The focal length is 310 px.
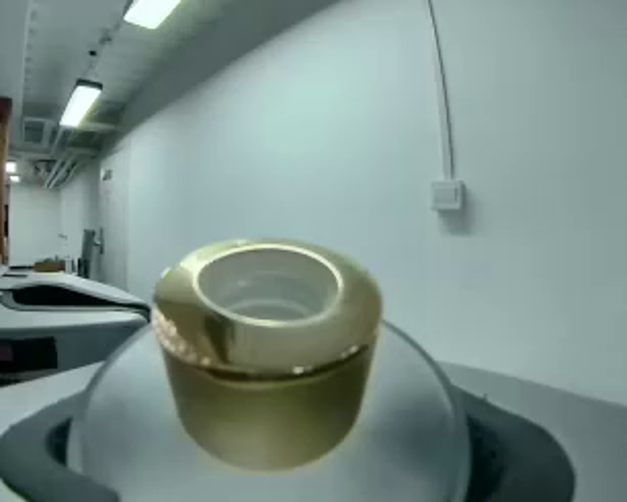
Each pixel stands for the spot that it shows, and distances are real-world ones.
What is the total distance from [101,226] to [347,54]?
11.819 feet

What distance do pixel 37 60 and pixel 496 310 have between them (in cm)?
322.8

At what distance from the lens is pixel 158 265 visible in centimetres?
221.8

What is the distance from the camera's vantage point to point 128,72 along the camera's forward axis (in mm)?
2077

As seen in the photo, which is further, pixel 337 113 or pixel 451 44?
pixel 337 113

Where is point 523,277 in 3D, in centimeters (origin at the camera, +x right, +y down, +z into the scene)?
(56.8, 8.3, 78.4)

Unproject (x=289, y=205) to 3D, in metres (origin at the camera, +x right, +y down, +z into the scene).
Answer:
(-0.098, -0.191, 1.306)

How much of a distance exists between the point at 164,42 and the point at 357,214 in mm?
1899

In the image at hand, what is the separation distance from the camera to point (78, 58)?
1717 mm

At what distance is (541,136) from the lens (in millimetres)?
707

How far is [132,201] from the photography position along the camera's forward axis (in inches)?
100.35

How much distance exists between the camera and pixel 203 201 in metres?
1.748

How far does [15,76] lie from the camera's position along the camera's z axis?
147.8 centimetres

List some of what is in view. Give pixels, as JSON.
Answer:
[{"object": "small bottle", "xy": [267, 396]}]

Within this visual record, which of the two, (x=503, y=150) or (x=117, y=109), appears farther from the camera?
(x=117, y=109)

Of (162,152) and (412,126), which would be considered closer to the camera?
(412,126)

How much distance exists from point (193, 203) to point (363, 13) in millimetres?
1420

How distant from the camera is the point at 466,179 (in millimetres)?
856
